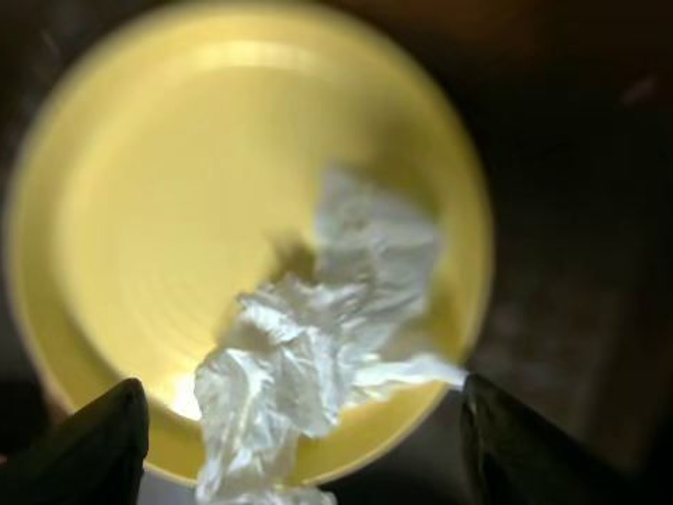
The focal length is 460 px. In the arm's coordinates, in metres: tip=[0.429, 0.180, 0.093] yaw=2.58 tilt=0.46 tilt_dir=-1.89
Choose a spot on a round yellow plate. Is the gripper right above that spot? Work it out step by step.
Round yellow plate: pixel (234, 96)
Spot straight below the gripper: (319, 345)
Error right in the picture ≈ -0.034 m
Error up in the picture ≈ 0.098 m
Picture right, in the arm's axes = (cos(yaw), sin(yaw)) = (cos(2.58), sin(2.58)) = (-0.846, 0.533)
Picture up, in the arm's axes = (-sin(yaw), cos(yaw)) = (-0.533, -0.846)
Move = error right · picture right + error up · picture up = -0.034 · (-0.846, 0.533) + 0.098 · (-0.533, -0.846) = (-0.023, -0.101) m
Goal = tip + move = (0.429, 0.180) + (-0.023, -0.101) = (0.406, 0.079) m
Distance to move = √((-0.023)² + (-0.101)²) = 0.104 m
Lined up (within 0.02 m)? 0.104 ≥ 0.02, so no
